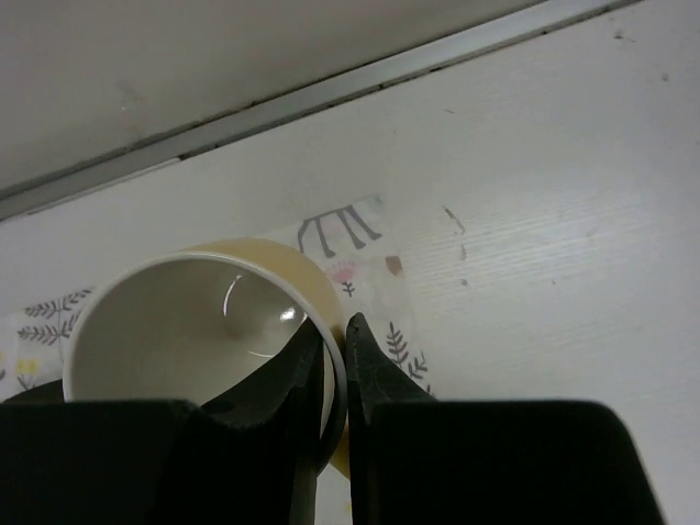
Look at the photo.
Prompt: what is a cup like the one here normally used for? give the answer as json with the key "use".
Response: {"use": "holding drinks"}

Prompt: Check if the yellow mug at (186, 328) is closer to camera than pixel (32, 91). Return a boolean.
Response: true

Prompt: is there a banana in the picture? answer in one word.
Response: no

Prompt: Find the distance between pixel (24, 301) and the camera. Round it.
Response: approx. 0.42 metres

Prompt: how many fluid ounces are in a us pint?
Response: there are 16 us fluid ounces in a us pint.

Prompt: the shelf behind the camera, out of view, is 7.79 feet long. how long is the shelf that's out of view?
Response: 7.79 feet

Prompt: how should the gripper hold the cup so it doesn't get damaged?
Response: grip the rim gently but firmly, and keep the cup steady so it doesn't slip or knock against anything.

